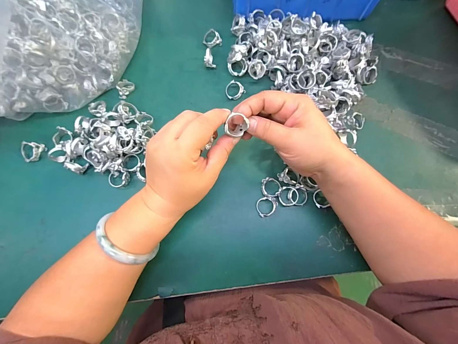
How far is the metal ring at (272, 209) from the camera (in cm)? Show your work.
Endpoints: (256, 204), (277, 204)
True size ≈ 2.9 cm
Apparent size = 277 − 256 = 21 px
Focal length ≈ 230 px
Distance = focal length × true size / apparent size = 230 × 2.9 / 21 = 31.8 cm
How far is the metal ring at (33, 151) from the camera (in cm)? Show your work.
Endpoints: (20, 149), (46, 149)
True size ≈ 3.6 cm
Apparent size = 46 − 20 = 26 px
Distance = focal length × true size / apparent size = 230 × 3.6 / 26 = 31.8 cm
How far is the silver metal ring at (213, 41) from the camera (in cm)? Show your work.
Endpoints: (203, 40), (222, 39)
True size ≈ 3.1 cm
Apparent size = √((222 − 203)² + (40 − 39)²) = 19 px
Distance = focal length × true size / apparent size = 230 × 3.1 / 19 = 37.5 cm
